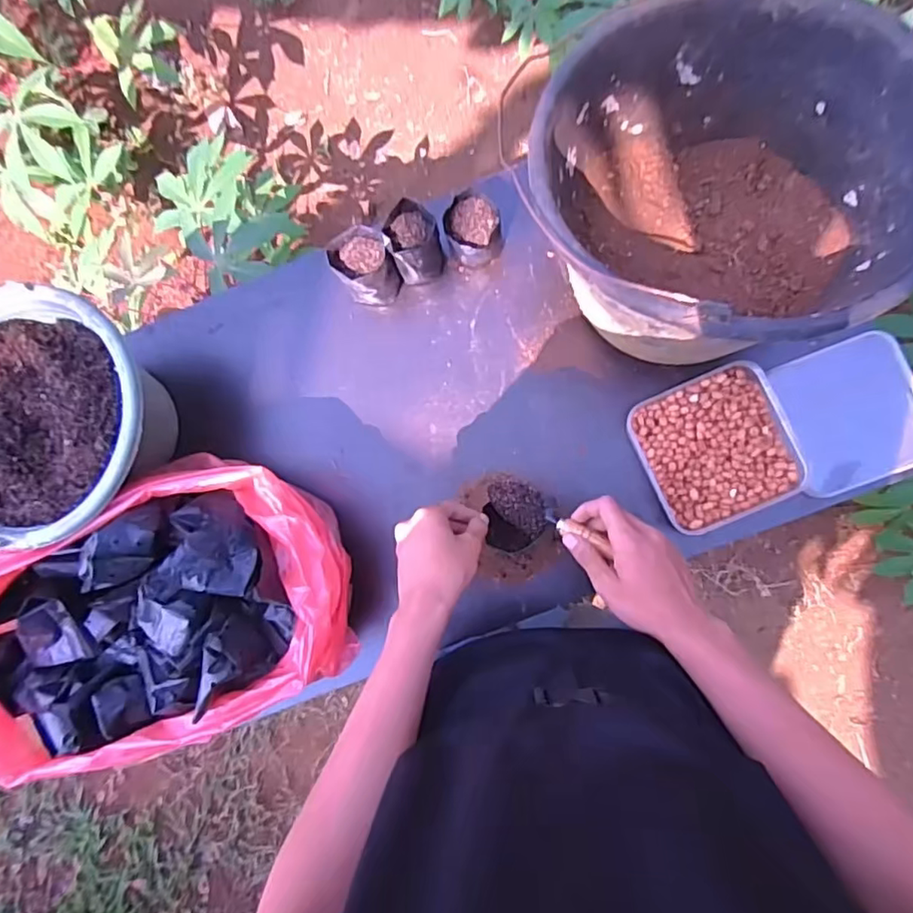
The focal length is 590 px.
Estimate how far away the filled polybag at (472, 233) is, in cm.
67.1
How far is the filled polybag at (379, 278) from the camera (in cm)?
67.0
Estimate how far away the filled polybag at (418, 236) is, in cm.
66.8
